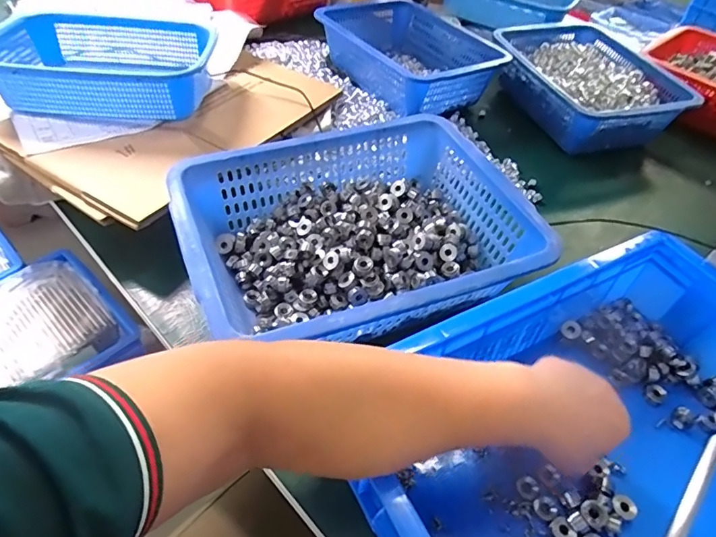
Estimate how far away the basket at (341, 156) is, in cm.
53.1
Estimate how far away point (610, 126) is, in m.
0.787
